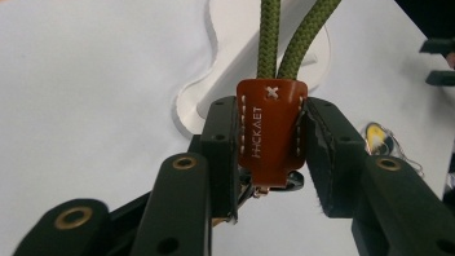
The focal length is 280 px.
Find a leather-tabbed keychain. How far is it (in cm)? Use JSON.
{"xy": [270, 97], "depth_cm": 9.3}
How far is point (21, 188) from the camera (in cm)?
18.8
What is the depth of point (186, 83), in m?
0.27
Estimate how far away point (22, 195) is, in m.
0.19
